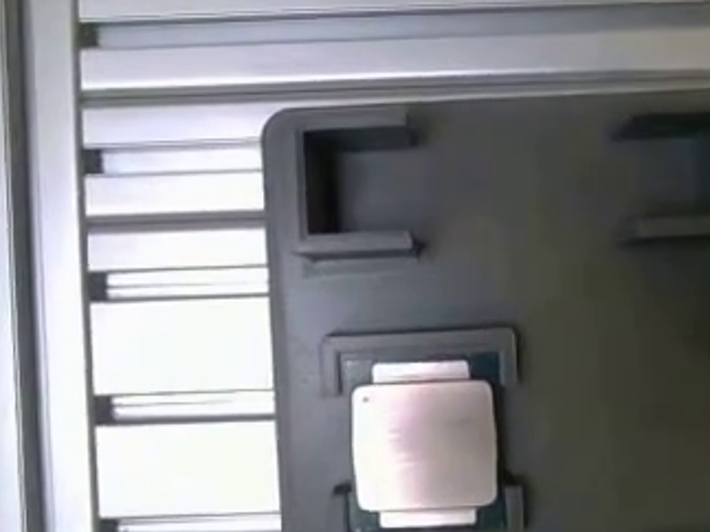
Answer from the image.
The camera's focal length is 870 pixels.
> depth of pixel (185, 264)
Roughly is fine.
about 280 mm
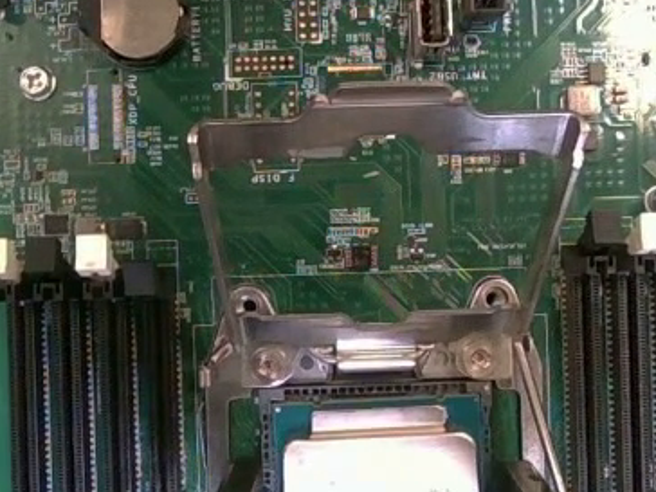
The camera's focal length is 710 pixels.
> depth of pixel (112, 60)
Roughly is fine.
about 163 mm
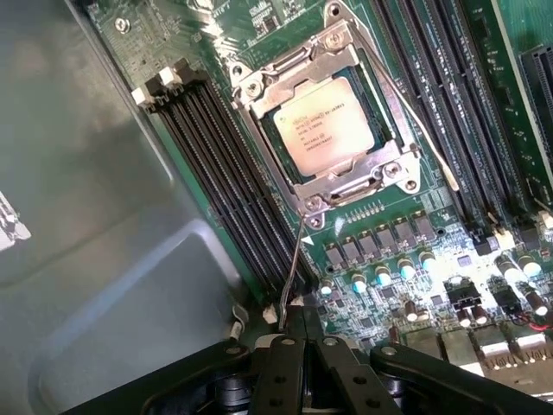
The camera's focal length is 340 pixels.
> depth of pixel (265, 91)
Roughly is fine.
about 174 mm
